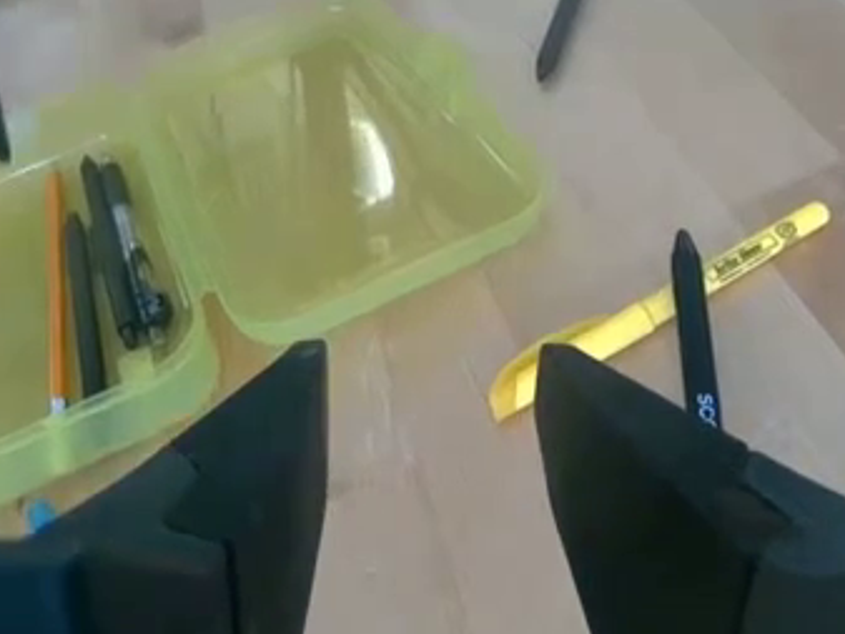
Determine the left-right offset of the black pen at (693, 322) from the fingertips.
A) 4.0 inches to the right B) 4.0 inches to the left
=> A
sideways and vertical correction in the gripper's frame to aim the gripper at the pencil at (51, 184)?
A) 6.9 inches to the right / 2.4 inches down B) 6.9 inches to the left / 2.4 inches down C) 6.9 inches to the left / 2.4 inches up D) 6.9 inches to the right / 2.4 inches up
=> B
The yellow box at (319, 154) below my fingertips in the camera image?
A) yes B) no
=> B
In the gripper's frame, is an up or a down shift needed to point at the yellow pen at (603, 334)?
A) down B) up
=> A
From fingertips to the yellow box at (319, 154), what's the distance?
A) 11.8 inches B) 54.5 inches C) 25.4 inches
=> A
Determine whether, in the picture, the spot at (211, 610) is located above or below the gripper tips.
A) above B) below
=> B
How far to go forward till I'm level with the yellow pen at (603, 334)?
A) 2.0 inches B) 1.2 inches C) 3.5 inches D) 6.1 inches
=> D
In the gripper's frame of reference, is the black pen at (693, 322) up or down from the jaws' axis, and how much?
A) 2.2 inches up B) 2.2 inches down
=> B
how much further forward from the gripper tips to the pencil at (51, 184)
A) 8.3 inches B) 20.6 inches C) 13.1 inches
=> C
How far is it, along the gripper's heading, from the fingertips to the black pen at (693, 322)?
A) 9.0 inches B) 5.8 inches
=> B
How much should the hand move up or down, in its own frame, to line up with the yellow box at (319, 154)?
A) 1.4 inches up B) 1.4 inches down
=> B
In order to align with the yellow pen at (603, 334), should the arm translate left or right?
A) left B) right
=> B
